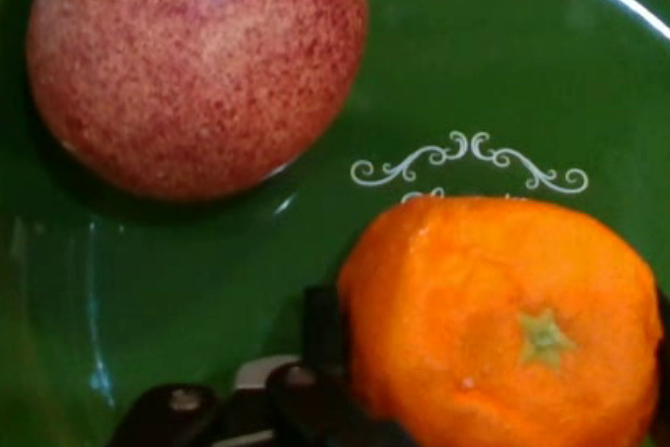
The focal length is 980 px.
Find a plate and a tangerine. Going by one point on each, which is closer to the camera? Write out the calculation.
Plate: at (594, 13), depth ~ 23.5 cm
Tangerine: at (511, 341), depth ~ 15.0 cm
Compare the depths: 15.0 < 23.5
Answer: tangerine
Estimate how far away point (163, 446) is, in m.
0.12
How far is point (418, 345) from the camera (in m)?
0.15
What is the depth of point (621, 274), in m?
0.16
